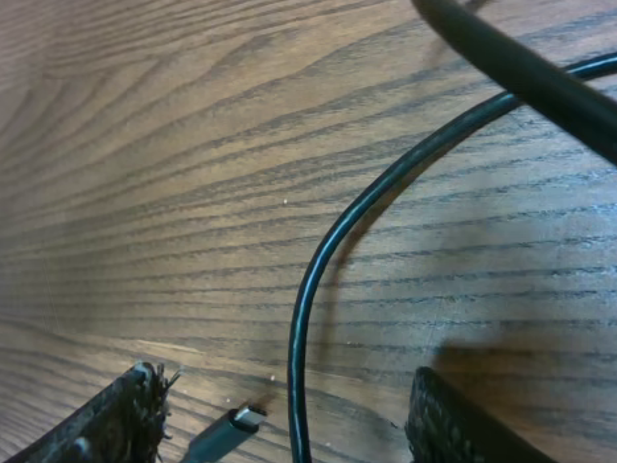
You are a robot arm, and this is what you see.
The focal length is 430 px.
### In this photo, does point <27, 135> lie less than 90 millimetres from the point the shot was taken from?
No

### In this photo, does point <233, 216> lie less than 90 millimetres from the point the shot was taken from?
No

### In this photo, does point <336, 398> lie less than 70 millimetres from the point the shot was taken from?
No

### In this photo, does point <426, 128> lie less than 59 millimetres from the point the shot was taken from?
No

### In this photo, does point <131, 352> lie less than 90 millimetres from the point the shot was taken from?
No

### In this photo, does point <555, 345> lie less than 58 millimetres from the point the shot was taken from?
No

